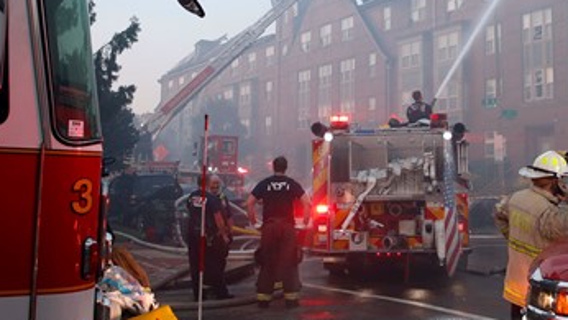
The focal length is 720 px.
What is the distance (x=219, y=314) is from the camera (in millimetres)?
8815

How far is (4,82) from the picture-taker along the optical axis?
11.1 ft

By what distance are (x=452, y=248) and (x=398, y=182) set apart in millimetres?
1372

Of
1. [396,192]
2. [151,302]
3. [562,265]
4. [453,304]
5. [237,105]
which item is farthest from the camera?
[237,105]

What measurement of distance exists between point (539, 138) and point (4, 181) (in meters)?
35.6

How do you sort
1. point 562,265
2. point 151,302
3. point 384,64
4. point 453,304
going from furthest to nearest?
point 384,64 > point 453,304 > point 151,302 > point 562,265

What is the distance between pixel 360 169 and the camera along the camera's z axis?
12049mm

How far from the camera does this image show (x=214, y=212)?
33.1ft

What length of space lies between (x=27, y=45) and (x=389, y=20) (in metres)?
44.6

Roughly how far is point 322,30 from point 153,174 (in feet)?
108

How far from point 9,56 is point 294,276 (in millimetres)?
6294

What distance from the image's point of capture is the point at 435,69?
42.7 m

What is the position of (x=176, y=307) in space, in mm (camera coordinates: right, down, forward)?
(-1273, 1794, 9171)

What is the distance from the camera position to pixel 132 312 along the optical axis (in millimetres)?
4643

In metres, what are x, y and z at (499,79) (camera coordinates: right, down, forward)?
(11.77, -4.39, 37.84)

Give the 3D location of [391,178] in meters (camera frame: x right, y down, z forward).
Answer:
(1.72, 0.29, 11.40)

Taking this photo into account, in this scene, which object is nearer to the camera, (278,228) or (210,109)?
(278,228)

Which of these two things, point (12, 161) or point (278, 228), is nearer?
point (12, 161)

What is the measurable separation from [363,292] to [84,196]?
23.5ft

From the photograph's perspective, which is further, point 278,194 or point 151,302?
point 278,194

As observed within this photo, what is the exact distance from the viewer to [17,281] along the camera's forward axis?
336 cm

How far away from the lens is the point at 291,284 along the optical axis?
9.24 m

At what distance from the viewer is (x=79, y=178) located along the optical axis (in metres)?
3.47
